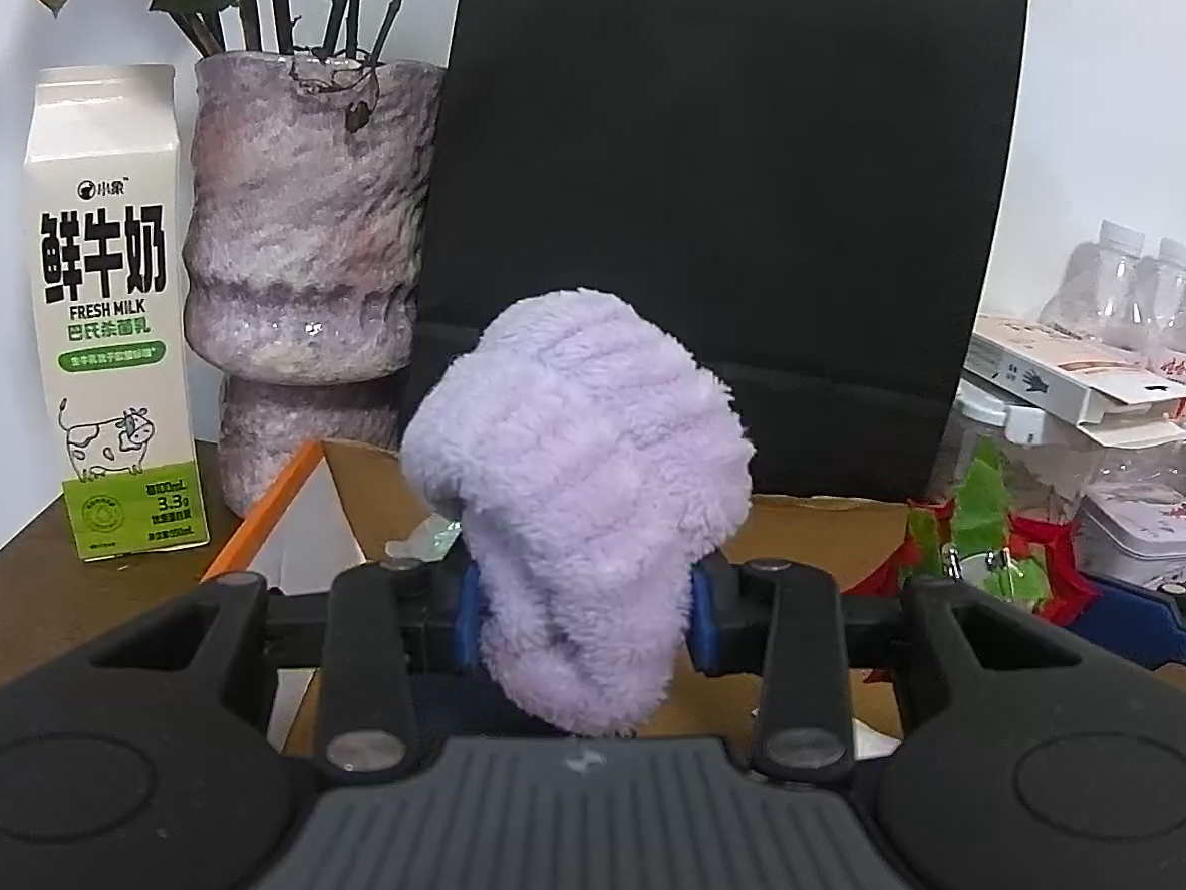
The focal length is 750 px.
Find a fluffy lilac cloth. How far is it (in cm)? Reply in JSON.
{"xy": [588, 460], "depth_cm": 11.3}
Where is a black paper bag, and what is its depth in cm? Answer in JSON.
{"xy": [727, 124], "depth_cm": 29.9}
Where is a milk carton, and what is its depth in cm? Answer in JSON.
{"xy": [102, 142], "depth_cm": 25.9}
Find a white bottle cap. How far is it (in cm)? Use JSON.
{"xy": [1112, 233], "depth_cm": 38.4}
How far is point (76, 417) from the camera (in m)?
0.280
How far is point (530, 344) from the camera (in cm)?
13.2
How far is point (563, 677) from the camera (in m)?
0.109
